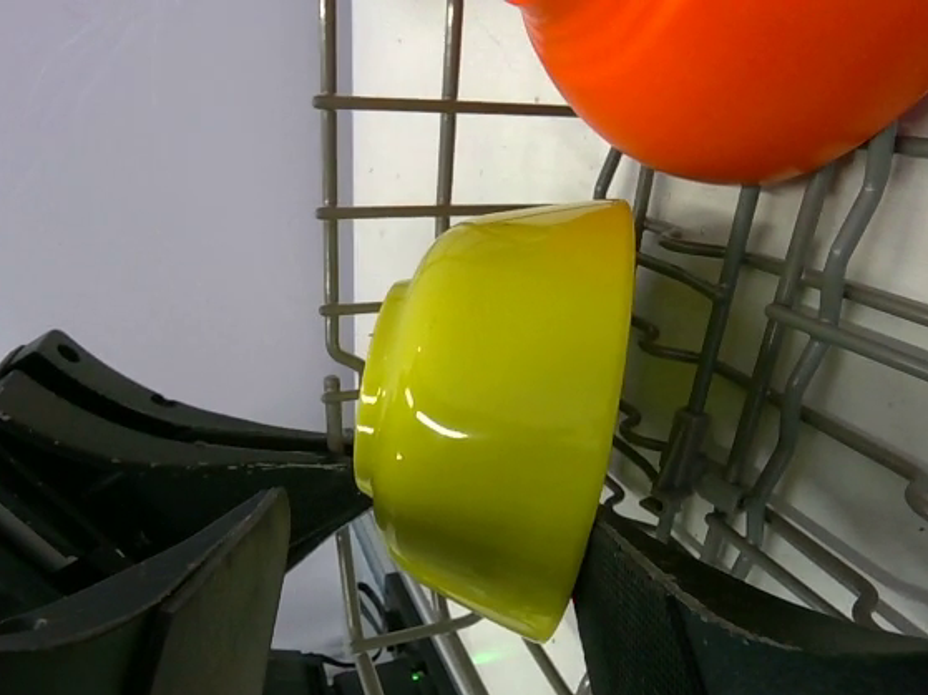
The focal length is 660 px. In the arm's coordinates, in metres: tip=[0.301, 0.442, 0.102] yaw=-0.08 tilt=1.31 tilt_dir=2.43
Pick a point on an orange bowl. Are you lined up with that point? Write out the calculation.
Orange bowl: at (709, 90)
Going straight down, the gripper lands at: (714, 450)
Error right in the image ≈ 0.028 m
Error up in the image ≈ 0.081 m
Image right, in the arm's axes = (cos(yaw), sin(yaw)) = (cos(-0.08), sin(-0.08)) = (0.997, -0.080)
Image up, in the arm's axes = (-sin(yaw), cos(yaw)) = (0.080, 0.997)
Move = error right × image right + error up × image up = 0.028 × (0.997, -0.080) + 0.081 × (0.080, 0.997) = (0.034, 0.079) m
Target = tip + move = (0.301, 0.442) + (0.034, 0.079) = (0.335, 0.521) m
Length of the move = √(0.034² + 0.079²) = 0.086 m
Lined up (within 0.02 m)? 0.086 ≥ 0.02, so no
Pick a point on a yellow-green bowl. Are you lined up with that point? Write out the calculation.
Yellow-green bowl: at (488, 405)
Going straight down, the gripper lands at: (714, 450)
Error right in the image ≈ 0.023 m (as if seen from straight overhead; perspective puts the point's pixel left of the landing spot)
Error up in the image ≈ 0.025 m
Image right, in the arm's axes = (cos(yaw), sin(yaw)) = (cos(-0.08), sin(-0.08)) = (0.997, -0.080)
Image up, in the arm's axes = (-sin(yaw), cos(yaw)) = (0.080, 0.997)
Move = error right × image right + error up × image up = 0.023 × (0.997, -0.080) + 0.025 × (0.080, 0.997) = (0.025, 0.023) m
Target = tip + move = (0.301, 0.442) + (0.025, 0.023) = (0.326, 0.465) m
Length of the move = √(0.025² + 0.023²) = 0.034 m
Lined up (within 0.02 m)? 0.034 ≥ 0.02, so no
